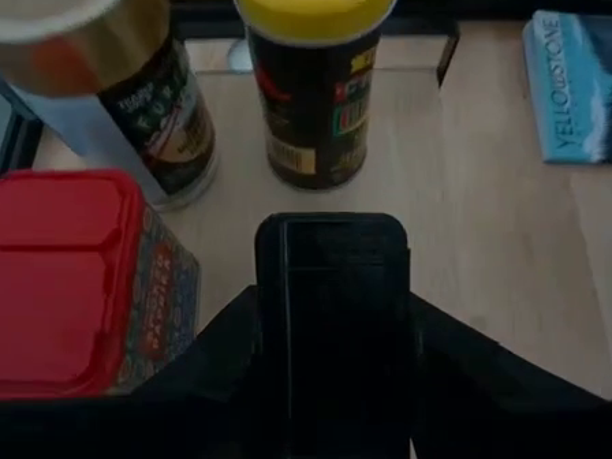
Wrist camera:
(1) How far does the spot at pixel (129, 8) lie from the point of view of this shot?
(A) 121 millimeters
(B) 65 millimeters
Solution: A
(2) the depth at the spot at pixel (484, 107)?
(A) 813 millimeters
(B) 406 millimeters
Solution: B
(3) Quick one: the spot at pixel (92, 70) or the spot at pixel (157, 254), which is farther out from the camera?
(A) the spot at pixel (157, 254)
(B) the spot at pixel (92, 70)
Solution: A
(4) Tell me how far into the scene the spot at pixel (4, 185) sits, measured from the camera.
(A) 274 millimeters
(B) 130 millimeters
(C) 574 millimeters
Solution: B
